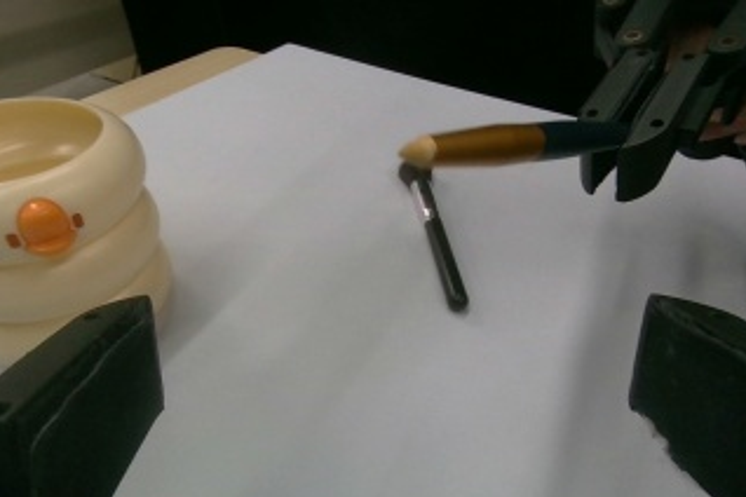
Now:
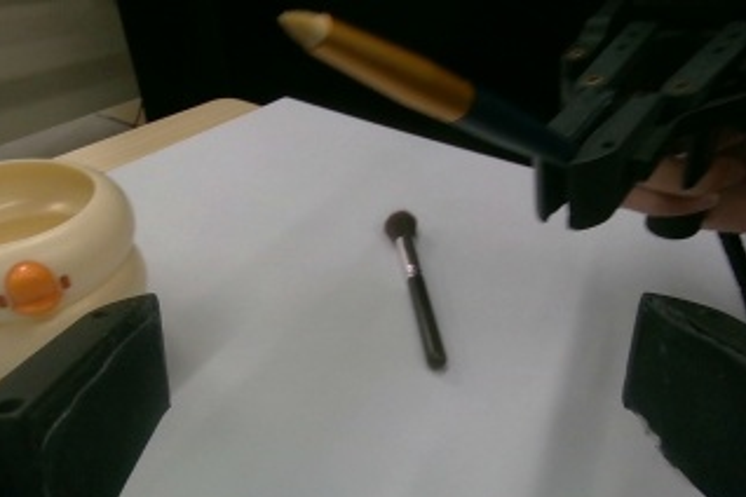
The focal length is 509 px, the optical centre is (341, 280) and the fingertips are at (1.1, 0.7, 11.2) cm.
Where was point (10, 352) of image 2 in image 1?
[24, 297]
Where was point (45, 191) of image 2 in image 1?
[50, 132]
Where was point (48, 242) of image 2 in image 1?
[58, 179]
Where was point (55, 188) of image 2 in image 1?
[60, 130]
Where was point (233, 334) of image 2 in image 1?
[246, 281]
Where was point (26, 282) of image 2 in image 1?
[38, 220]
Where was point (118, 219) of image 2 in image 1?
[129, 157]
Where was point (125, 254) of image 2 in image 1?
[137, 195]
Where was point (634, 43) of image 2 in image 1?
out of view
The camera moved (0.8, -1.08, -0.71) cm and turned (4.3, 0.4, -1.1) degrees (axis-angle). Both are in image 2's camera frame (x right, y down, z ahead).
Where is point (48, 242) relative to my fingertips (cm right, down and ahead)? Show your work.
Match in image 1: (58, 179)
Lens distortion: small
With the camera's turn undone = (58, 179) rotated by (-4.3, -0.4, 1.1) degrees = (58, 213)
Shift in y = 213 - 242 = -29 px
Pixels from centre = 213 - 280 = -67 px
Depth = (focal length * move down - pixels from centre * move ahead) / shift = (509 * (-1.08) - (-67) * (-0.71)) / (-29) = (-549.72 - 47.57) / (-29) = -597.29 / (-29) = 20.6 cm
Right of the camera ≈ -12.0 cm
Down from the camera ≈ -1.6 cm
From the fingertips = (right, down, depth) - fingertips = (-12.0, -1.6, 20.6) - (1.1, 0.7, 11.2) = (-13.1, -2.3, 9.4) cm
Would the fingertips close on that exact spot? no
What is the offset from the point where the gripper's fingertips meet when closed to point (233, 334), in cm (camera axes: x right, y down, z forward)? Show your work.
Match in image 1: (246, 281)
Lens distortion: small
With the camera's turn undone = (246, 281) rotated by (-4.3, -0.4, 1.1) degrees = (242, 317)
Shift in y = 317 - 334 = -17 px
Pixels from centre = 317 - 280 = 37 px
Depth = (focal length * move down - pixels from centre * move ahead) / shift = (509 * (-1.08) - 37 * (-0.71)) / (-17) = (-549.72 - (-26.27)) / (-17) = -523.45 / (-17) = 30.8 cm
Right of the camera = (x - centre x) * depth / focal length = (233 - 341) * 30.8 / 509 = -6.5 cm
Down from the camera = (y - centre y) * depth / focal length = (334 - 280) * 30.8 / 509 = 3.3 cm
From the fingertips = (right, down, depth) - fingertips = (-6.5, 3.3, 30.8) - (1.1, 0.7, 11.2) = (-7.6, 2.6, 19.6) cm
Would the fingertips close on that exact spot? no
